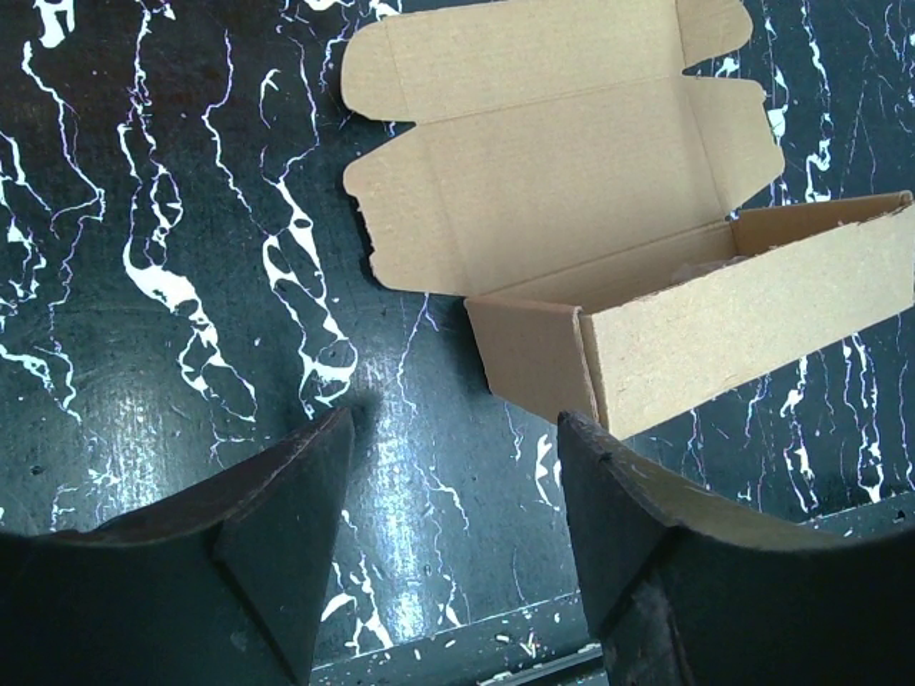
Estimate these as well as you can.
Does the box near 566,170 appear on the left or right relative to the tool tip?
Right.
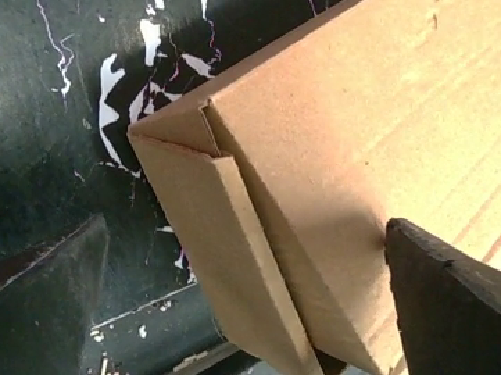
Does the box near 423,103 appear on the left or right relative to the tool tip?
Right.
